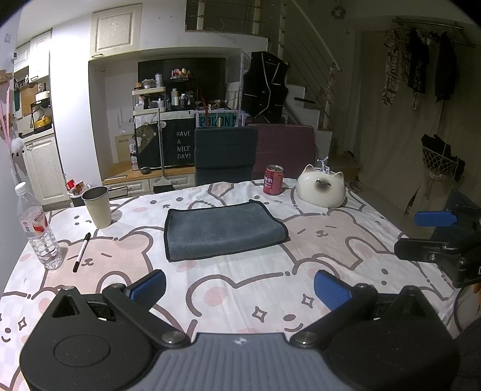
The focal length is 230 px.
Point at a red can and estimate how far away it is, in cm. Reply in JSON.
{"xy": [273, 180], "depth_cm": 72.7}
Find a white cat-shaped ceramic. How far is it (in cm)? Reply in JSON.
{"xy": [322, 189], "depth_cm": 68.1}
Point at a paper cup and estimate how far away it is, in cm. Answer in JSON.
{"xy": [98, 207], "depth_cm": 51.6}
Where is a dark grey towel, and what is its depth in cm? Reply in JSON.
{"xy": [222, 230], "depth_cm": 56.3}
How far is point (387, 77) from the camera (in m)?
1.475
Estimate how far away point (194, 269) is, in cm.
46.2
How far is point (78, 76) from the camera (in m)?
1.300
